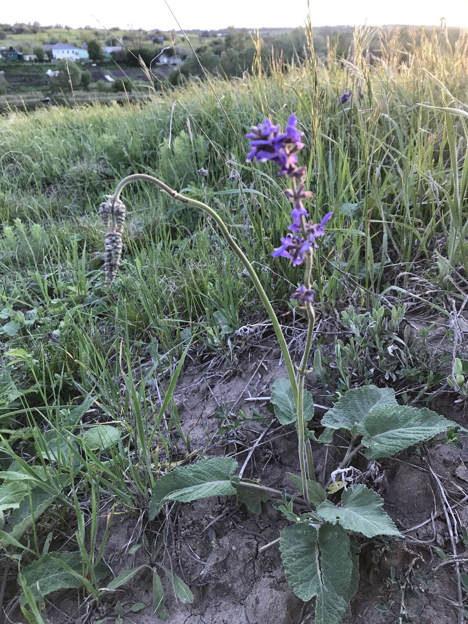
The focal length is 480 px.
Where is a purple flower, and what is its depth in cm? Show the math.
Position in the image: (276, 145)
Edges: (250, 128), (304, 171)
Apparent size = sqrt((304 - 250)^2 + (171 - 128)^2) = 69 px
Actual size ≈ 4.8 cm
Depth = focal length * actual size / apparent size = 480 * 4.8 / 69 = 33.4 cm
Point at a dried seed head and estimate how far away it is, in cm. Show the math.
Position in the image: (113, 235)
Edges: (108, 285), (113, 197)
Apparent size = sqrt((113 - 108)^2 + (285 - 197)^2) = 88 px
Actual size ≈ 7.1 cm
Depth = focal length * actual size / apparent size = 480 * 7.1 / 88 = 38.7 cm
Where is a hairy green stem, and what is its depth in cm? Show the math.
Position in the image: (304, 362)
Edges: (294, 182), (309, 476)
Apparent size = sqrt((309 - 294)^2 + (476 - 182)^2) = 294 px
Actual size ≈ 25.4 cm
Depth = focal length * actual size / apparent size = 480 * 25.4 / 294 = 41.5 cm
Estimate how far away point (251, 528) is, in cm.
55.3
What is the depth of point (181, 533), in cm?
55.7
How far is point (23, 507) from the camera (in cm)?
57.1
